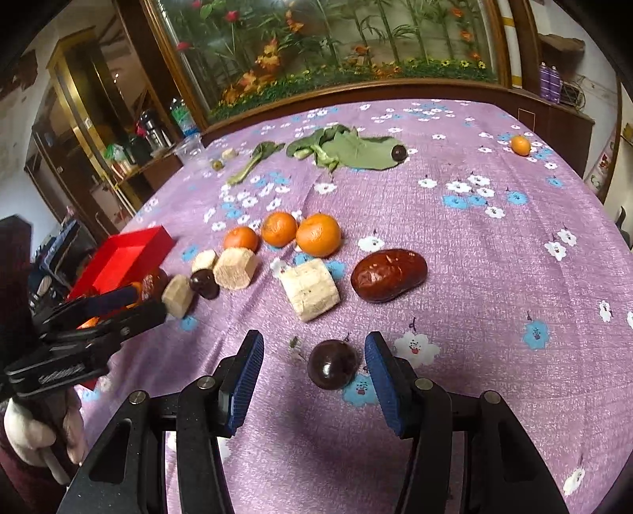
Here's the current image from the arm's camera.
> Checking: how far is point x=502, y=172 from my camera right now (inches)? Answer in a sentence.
Point x=502, y=172 appears at a camera distance of 8.2 in.
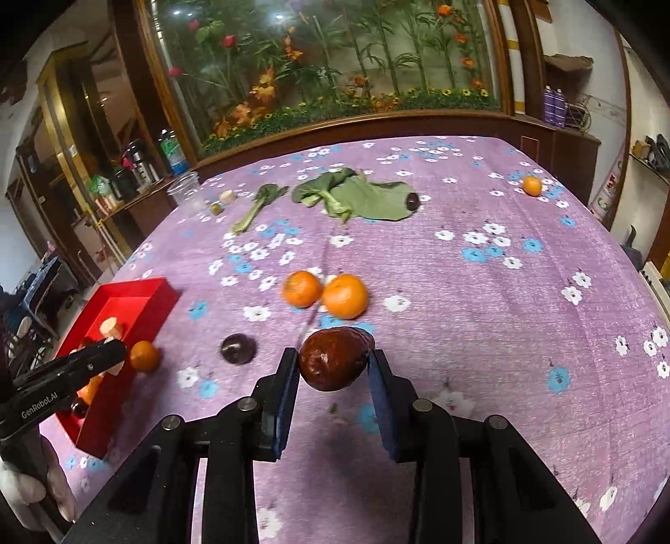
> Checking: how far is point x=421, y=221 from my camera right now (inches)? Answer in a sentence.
Point x=421, y=221 appears at a camera distance of 11.2 in.
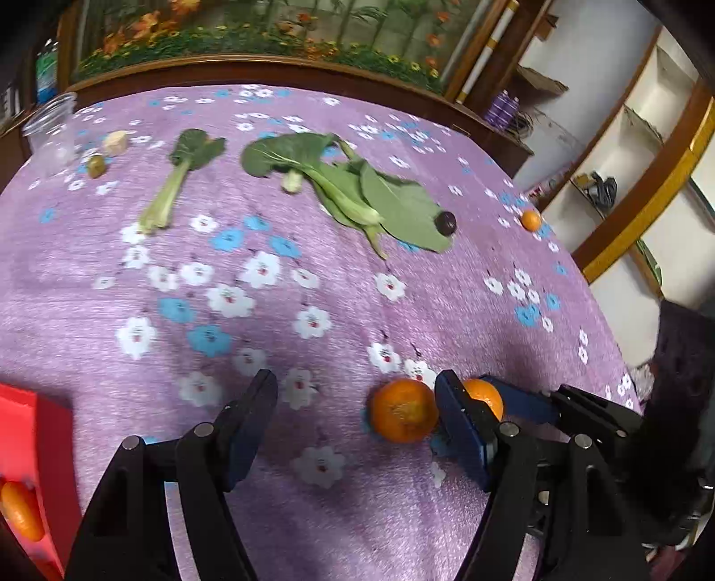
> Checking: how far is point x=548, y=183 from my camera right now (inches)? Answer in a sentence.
Point x=548, y=183 appears at a camera distance of 40.8 in.
